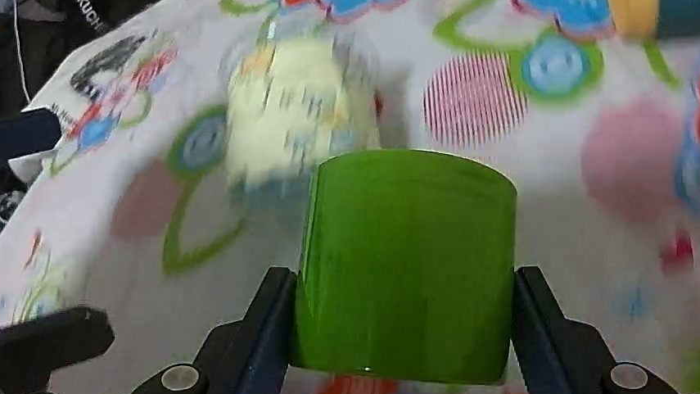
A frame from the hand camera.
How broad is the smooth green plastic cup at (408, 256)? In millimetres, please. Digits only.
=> 45
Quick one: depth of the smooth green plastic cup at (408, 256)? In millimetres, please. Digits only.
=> 98
